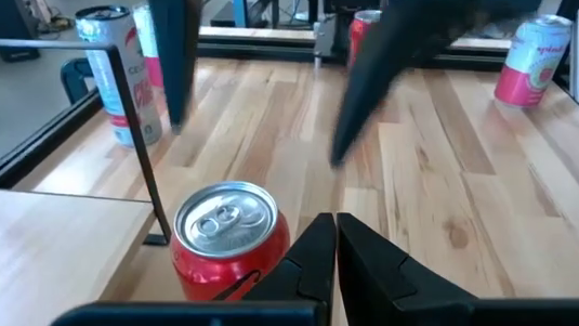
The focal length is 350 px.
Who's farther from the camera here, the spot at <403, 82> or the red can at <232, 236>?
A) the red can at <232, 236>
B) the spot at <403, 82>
B
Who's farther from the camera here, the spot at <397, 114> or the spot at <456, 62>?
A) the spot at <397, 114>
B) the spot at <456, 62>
B
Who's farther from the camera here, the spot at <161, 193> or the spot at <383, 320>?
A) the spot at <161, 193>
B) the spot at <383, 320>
A
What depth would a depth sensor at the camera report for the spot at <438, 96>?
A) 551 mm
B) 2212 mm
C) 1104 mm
A
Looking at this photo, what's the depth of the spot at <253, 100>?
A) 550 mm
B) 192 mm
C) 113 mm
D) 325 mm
A
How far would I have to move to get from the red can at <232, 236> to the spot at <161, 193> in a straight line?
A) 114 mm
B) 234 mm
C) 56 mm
B
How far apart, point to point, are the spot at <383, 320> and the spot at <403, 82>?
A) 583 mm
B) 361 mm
A
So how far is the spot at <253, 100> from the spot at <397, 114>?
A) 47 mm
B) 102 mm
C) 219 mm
C
